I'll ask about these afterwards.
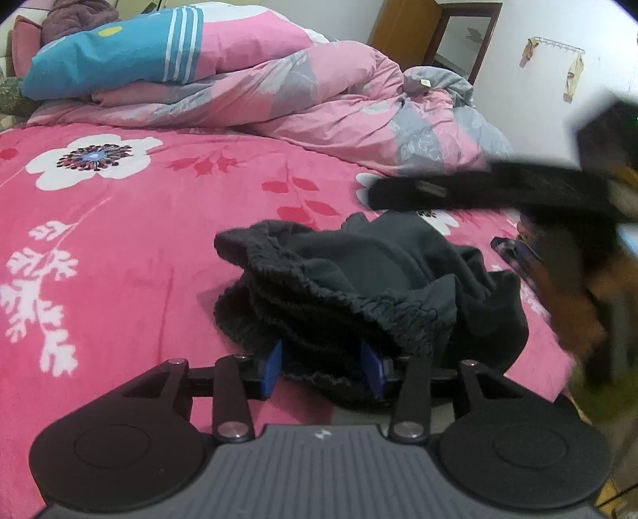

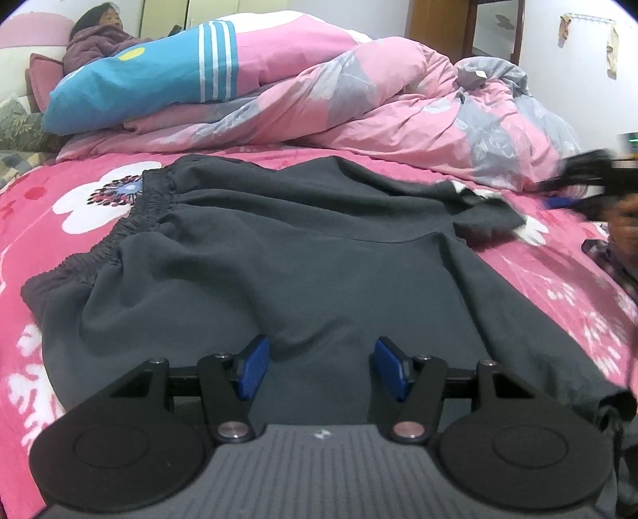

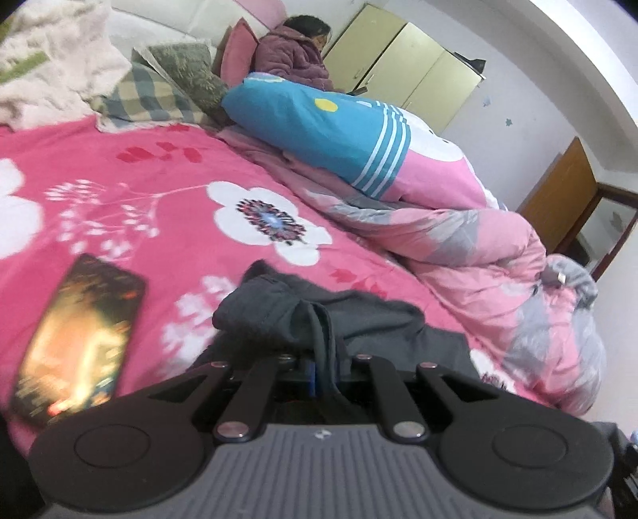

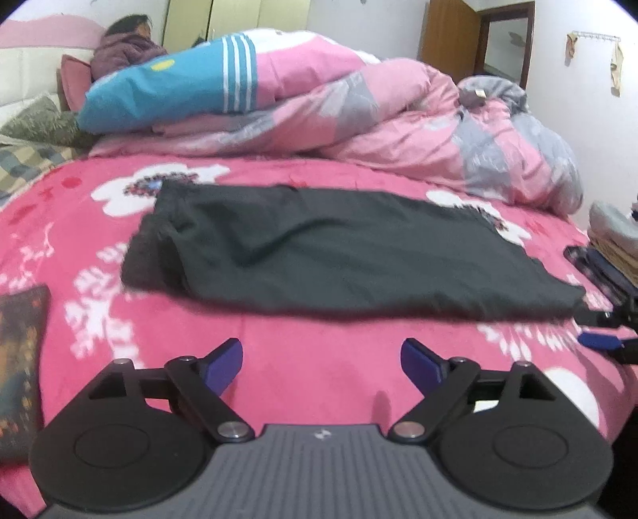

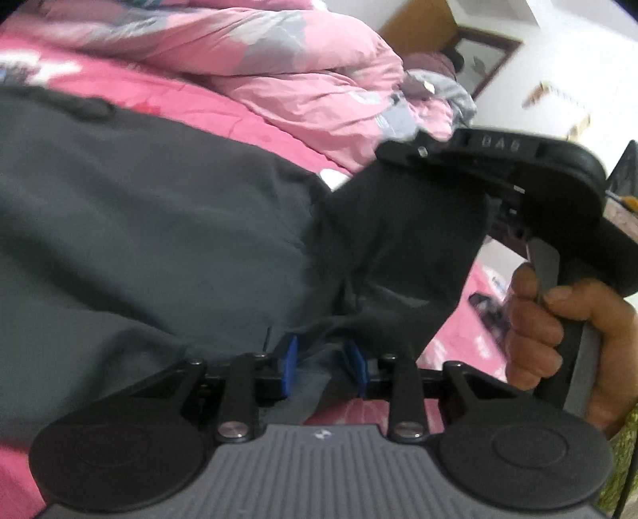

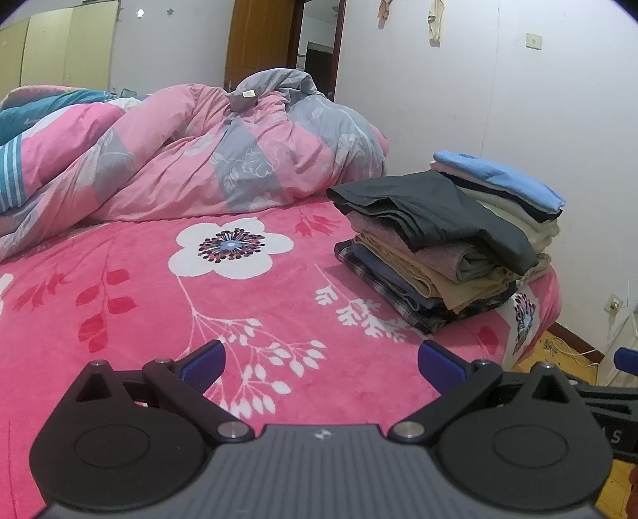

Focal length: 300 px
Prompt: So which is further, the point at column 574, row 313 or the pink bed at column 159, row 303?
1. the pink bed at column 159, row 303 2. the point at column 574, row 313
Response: 2

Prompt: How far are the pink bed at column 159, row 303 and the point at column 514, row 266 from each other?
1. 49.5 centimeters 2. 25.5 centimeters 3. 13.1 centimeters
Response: 1

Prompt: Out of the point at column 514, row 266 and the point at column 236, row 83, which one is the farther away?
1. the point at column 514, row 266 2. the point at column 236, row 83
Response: 2

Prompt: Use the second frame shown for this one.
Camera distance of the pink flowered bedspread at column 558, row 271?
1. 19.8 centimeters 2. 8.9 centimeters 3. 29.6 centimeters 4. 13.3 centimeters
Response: 3

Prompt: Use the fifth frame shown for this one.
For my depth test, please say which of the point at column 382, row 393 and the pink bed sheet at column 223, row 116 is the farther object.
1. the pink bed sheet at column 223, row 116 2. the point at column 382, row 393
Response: 1

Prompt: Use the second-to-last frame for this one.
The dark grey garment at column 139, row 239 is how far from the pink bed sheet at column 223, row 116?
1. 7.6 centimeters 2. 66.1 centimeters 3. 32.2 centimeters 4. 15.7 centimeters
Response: 3

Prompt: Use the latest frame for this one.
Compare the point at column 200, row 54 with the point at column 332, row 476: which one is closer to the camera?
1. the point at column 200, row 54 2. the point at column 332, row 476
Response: 2

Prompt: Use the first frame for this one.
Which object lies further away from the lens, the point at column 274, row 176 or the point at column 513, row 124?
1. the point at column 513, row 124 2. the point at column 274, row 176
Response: 1

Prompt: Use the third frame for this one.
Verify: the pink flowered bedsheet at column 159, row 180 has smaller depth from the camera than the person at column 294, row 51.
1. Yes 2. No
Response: 1

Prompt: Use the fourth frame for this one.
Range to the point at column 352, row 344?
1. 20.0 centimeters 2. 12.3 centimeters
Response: 1

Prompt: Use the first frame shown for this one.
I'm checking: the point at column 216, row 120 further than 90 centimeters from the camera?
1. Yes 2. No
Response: 2

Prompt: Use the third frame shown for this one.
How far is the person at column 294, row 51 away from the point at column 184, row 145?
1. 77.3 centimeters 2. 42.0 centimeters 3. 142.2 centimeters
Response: 1

